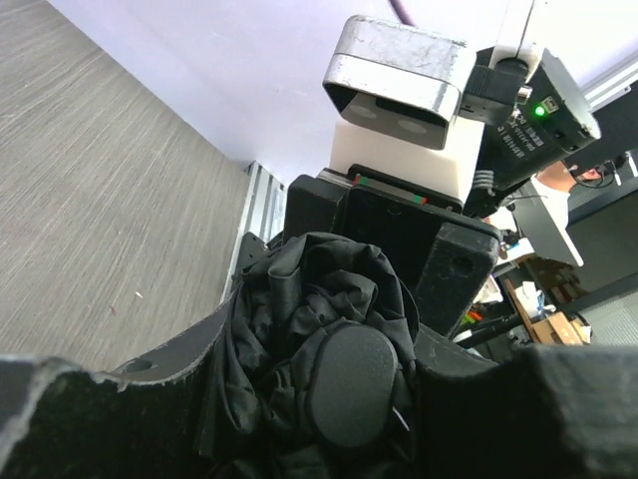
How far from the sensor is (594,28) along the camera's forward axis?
625 mm

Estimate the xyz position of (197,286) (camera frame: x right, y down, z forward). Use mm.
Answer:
(-148, 55, 473)

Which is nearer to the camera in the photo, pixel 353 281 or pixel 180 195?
pixel 353 281

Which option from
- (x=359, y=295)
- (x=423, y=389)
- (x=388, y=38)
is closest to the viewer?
(x=423, y=389)

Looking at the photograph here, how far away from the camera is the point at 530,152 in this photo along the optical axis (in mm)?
192

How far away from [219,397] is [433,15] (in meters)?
0.635

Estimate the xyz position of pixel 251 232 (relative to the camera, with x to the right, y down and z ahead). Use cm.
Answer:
(-10.9, -1.5, 62.7)

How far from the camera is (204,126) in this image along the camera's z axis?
703 mm

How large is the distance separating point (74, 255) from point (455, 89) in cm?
37.7

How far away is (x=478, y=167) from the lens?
210mm

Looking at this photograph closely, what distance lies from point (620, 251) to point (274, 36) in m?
3.934

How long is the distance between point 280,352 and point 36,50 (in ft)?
1.885

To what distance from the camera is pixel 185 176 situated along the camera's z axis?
1.876ft

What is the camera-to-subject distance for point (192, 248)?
19.73 inches

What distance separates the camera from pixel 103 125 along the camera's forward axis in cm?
49.4

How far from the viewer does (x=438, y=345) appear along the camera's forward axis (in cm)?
8.7

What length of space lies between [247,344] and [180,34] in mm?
649

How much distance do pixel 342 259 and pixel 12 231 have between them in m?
0.365

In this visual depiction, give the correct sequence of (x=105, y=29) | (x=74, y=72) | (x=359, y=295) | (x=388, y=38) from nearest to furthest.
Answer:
(x=359, y=295), (x=388, y=38), (x=74, y=72), (x=105, y=29)

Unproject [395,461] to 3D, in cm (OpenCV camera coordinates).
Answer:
(1.3, 3.9, 6.9)

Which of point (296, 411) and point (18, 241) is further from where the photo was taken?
point (18, 241)

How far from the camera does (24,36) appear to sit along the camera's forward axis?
1.541ft

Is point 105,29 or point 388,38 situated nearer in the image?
point 388,38
